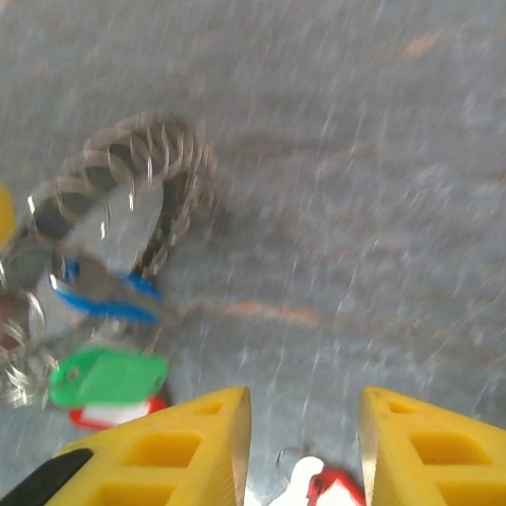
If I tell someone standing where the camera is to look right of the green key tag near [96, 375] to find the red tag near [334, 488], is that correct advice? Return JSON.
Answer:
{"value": "yes"}
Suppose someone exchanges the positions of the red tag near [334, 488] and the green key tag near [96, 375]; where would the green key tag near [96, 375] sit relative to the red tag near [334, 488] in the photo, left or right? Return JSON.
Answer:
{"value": "right"}
